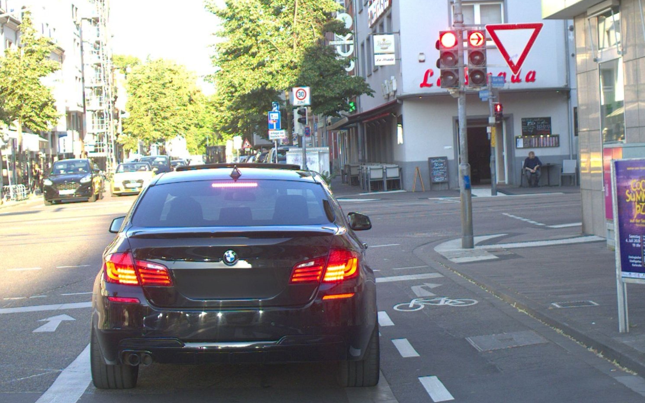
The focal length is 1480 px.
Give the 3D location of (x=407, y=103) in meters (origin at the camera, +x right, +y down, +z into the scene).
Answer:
(2.91, -3.36, 51.08)

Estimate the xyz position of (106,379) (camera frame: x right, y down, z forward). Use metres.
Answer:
(-1.40, 1.15, 9.60)

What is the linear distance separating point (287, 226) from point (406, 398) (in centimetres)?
146

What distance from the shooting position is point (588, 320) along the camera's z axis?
39.7 feet

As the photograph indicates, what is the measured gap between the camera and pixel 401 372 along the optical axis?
34.4 feet

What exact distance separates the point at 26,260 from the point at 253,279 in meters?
13.8

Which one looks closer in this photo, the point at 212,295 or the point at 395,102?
the point at 212,295

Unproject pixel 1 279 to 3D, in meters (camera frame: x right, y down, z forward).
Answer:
(-4.12, 0.99, 18.99)

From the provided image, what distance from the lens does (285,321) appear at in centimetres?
889

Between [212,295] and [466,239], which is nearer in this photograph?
[212,295]

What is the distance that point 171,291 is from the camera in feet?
29.1

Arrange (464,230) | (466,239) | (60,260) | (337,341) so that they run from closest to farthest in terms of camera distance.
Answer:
(337,341), (60,260), (466,239), (464,230)

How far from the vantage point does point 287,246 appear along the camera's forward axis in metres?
8.95

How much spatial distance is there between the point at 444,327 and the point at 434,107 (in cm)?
3776

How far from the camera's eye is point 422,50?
1973 inches

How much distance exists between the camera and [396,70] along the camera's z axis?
5730cm

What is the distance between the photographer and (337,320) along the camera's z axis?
8849 millimetres

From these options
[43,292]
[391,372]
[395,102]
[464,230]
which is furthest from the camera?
[395,102]

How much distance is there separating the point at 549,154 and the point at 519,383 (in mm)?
40908

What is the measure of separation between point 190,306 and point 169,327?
179 mm

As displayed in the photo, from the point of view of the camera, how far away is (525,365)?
10.5m

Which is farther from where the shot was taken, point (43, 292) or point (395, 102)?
point (395, 102)

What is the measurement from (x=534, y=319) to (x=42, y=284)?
7489 millimetres
